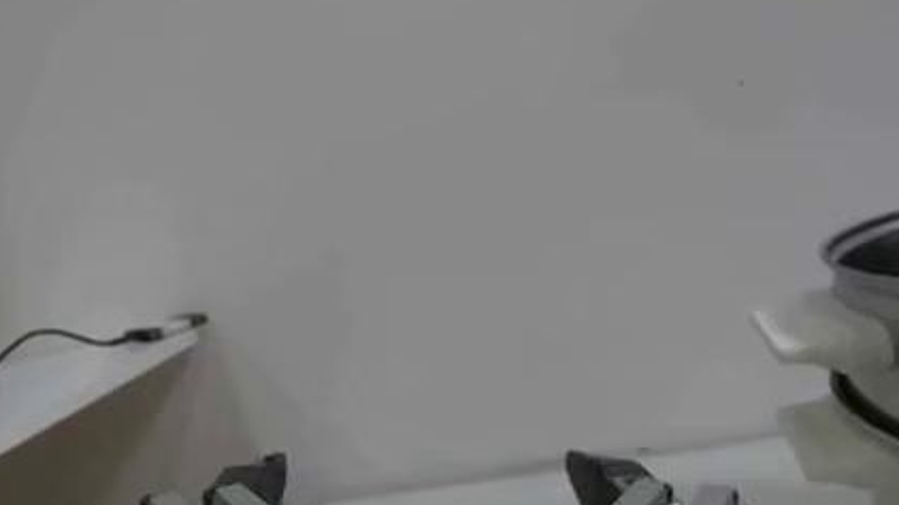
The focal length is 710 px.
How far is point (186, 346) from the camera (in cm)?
69.9
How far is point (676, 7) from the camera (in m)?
0.617
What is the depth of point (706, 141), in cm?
63.3
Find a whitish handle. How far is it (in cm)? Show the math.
Location: (819, 333)
Opposite edges: (752, 318), (891, 341)
Apparent size = sqrt((891 - 752)^2 + (341 - 318)^2) = 141 px
Actual size: about 6.8 cm
Depth = focal length * actual size / apparent size = 710 * 6.8 / 141 = 34.2 cm
